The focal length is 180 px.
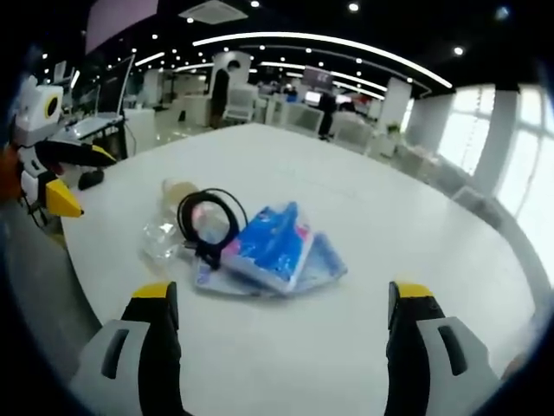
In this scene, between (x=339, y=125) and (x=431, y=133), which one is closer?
(x=339, y=125)

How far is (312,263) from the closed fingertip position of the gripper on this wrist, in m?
0.14

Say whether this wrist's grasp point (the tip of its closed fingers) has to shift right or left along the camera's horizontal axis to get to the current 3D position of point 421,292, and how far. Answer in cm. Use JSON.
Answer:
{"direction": "right", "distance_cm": 7.3}

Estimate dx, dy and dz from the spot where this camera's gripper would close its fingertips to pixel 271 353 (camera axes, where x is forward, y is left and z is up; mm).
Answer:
(25, 22, -108)

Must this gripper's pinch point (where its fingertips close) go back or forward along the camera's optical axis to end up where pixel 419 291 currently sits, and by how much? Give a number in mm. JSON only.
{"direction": "back", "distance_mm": 50}

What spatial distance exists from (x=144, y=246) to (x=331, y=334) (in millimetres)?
299

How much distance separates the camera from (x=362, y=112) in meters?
4.70

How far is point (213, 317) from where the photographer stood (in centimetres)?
17.5

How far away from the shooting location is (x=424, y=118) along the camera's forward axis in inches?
138.38

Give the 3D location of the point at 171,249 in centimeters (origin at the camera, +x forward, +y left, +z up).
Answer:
(23.0, 16.0, -6.6)

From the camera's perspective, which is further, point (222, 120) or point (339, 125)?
point (222, 120)

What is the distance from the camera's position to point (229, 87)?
93.70 inches

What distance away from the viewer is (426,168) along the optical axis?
2226 millimetres

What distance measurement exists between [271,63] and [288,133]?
18.282ft

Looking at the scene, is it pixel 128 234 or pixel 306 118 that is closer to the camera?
pixel 128 234

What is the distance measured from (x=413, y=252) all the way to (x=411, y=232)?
86 mm

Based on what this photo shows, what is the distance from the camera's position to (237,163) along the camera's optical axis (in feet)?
1.78

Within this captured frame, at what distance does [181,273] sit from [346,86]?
6.12m

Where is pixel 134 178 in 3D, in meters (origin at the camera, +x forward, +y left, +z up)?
(0.378, 0.396, 0.071)

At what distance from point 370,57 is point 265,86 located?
3.09m

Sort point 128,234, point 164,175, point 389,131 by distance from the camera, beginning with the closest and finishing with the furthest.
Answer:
point 128,234
point 164,175
point 389,131

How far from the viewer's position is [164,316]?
59mm

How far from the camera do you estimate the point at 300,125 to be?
2228mm

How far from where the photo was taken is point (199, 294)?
19.6 centimetres

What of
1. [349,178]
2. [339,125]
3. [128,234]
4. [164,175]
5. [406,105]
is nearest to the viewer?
[128,234]

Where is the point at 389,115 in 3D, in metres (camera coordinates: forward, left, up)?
(4.264, -3.181, 2.604)

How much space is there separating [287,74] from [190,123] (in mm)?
3308
